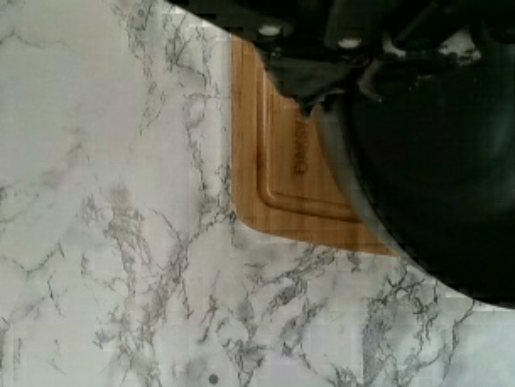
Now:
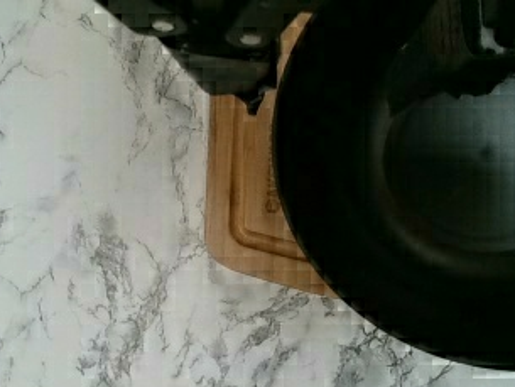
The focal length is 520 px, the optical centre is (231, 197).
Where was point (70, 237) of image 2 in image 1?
[79, 211]
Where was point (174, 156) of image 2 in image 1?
[190, 124]
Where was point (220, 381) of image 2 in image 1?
[248, 342]
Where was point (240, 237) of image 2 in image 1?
[267, 198]
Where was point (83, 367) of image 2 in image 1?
[101, 341]
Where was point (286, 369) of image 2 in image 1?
[313, 325]
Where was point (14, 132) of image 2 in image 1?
[9, 106]
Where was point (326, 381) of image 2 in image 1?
[354, 332]
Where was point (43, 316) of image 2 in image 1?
[53, 294]
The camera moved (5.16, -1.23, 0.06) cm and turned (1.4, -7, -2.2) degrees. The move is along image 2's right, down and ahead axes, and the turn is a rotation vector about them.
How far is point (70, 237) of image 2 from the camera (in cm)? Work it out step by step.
In image 1: (79, 211)
Lens distortion: small
With the camera's turn undone = (79, 211) rotated by (-1.4, 7, 2.2) degrees = (145, 219)
Shift in x = 145 - 70 = 75 px
Pixels from centre = 145 - 231 = -86 px
Depth = (focal length * move right - pixels from centre * move ahead) / shift = (520 * 5.16 - (-86) * 0.06) / 75 = (2683.2 - (-5.16)) / 75 = 2688.36 / 75 = 35.8 cm
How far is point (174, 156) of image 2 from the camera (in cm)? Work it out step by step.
In image 1: (190, 124)
Lens distortion: small
With the camera's turn undone = (190, 124) rotated by (-1.4, 7, 2.2) degrees = (256, 137)
Shift in x = 256 - 174 = 82 px
Pixels from centre = 256 - 231 = 25 px
Depth = (focal length * move right - pixels from centre * move ahead) / shift = (520 * 5.16 - 25 * 0.06) / 82 = (2683.2 - 1.5) / 82 = 2681.7 / 82 = 32.7 cm
